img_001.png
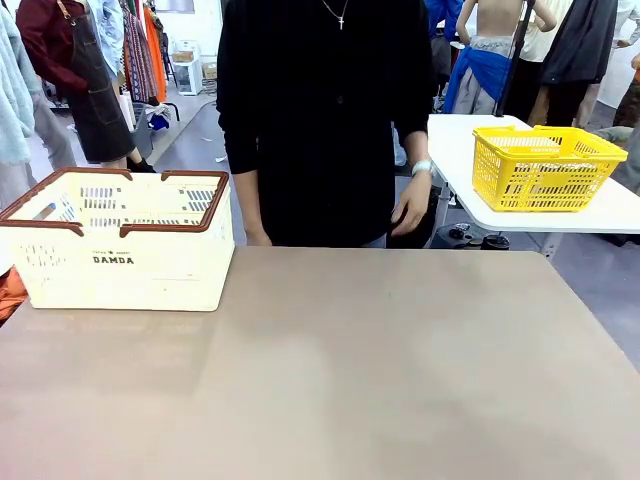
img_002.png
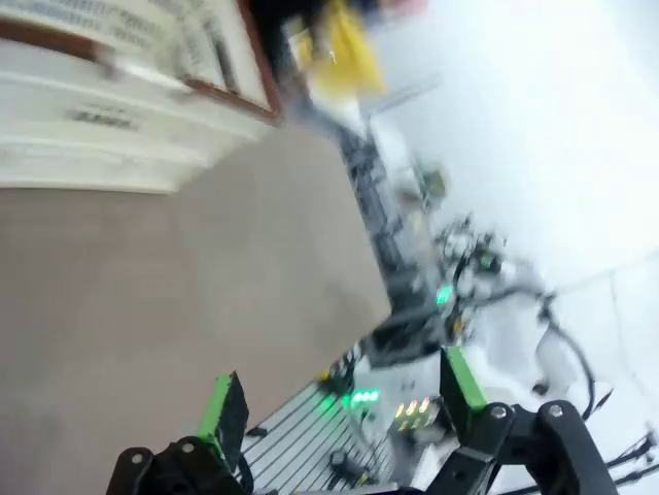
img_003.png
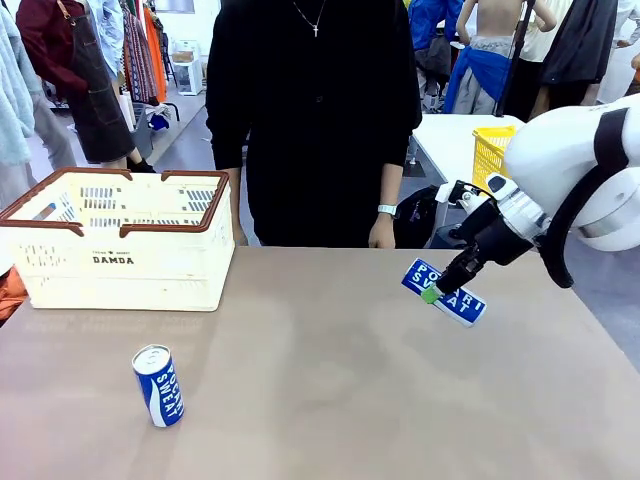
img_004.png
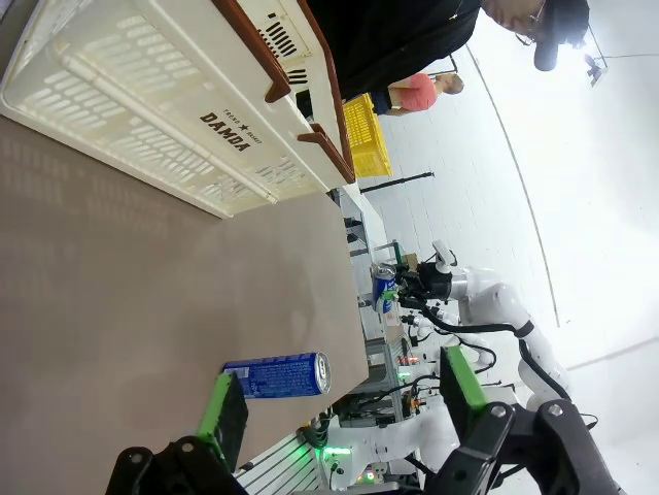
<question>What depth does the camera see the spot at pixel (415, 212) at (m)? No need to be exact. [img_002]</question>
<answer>2.8 metres</answer>
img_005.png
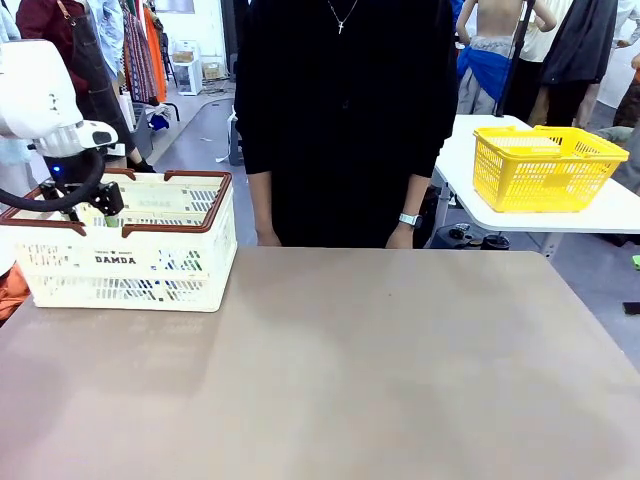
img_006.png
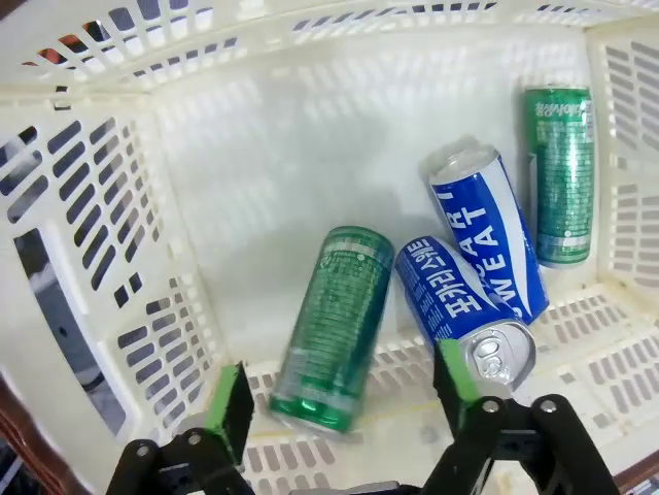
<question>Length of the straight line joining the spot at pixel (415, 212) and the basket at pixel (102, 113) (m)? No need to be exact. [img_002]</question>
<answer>2.7 metres</answer>
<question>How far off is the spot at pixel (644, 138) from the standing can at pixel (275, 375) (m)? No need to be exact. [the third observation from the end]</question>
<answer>4.4 metres</answer>
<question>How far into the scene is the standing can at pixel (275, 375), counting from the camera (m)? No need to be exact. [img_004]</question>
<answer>0.4 metres</answer>
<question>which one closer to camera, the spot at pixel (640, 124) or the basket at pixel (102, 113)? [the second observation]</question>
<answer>the basket at pixel (102, 113)</answer>
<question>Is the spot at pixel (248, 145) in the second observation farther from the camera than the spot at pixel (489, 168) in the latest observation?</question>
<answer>yes</answer>
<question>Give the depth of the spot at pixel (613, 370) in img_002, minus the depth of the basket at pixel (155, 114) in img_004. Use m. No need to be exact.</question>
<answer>2.8 metres</answer>
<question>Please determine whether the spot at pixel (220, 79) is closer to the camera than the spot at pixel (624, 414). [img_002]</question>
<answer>yes</answer>
